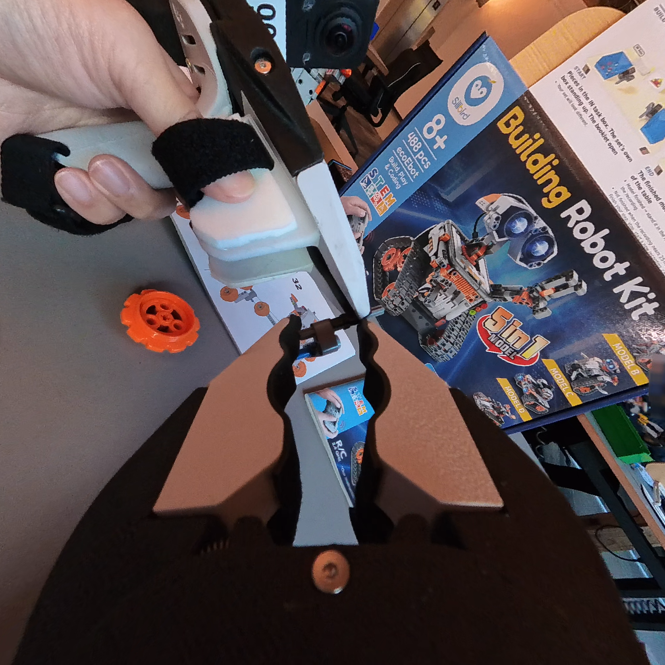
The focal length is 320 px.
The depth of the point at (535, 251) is 10.9 inches.
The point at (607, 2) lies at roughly 179.2 inches from the camera.
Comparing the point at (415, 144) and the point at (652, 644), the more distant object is the point at (652, 644).
